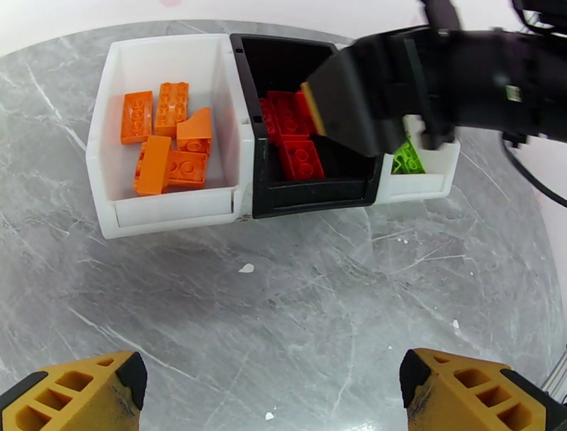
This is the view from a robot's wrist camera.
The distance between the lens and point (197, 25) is 36.0 cm.
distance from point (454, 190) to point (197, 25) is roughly 45.2 cm
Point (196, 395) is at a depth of 19.8 cm.
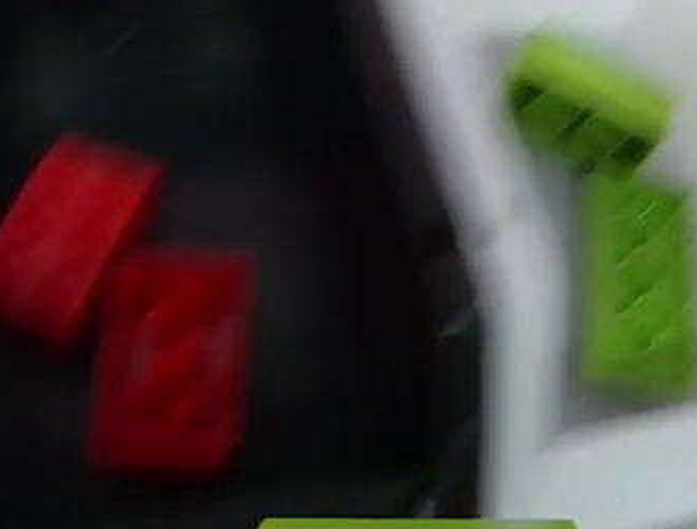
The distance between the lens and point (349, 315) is 22.7 cm.
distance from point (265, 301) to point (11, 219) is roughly 7.2 cm
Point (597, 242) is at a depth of 23.9 cm.
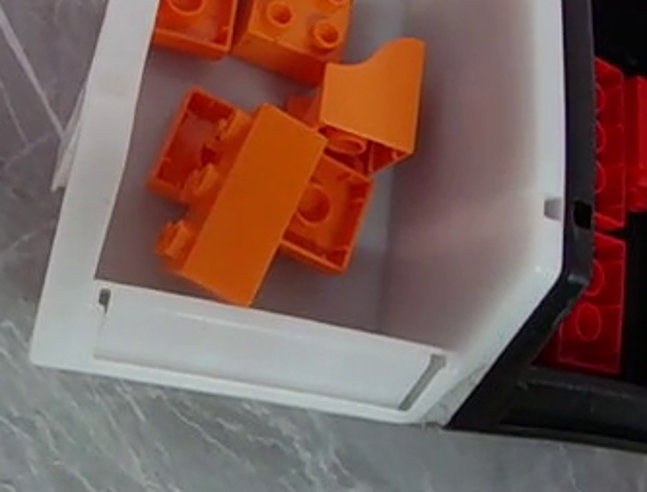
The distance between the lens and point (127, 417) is 22.6 cm.
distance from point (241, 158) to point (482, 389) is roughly 9.3 cm
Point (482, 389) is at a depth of 22.5 cm.
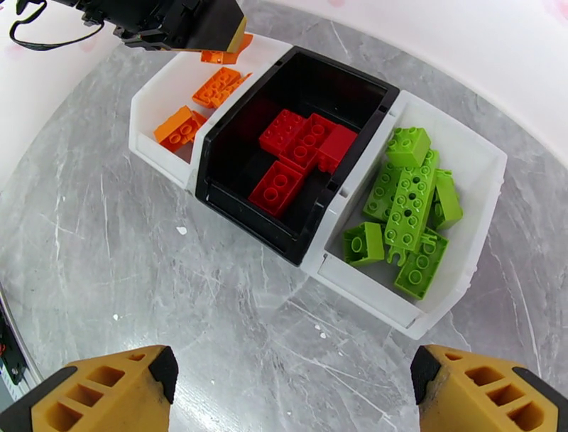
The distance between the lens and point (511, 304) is 24.1 cm.
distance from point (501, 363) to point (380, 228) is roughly 19.3 cm
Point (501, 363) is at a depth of 6.3 cm.
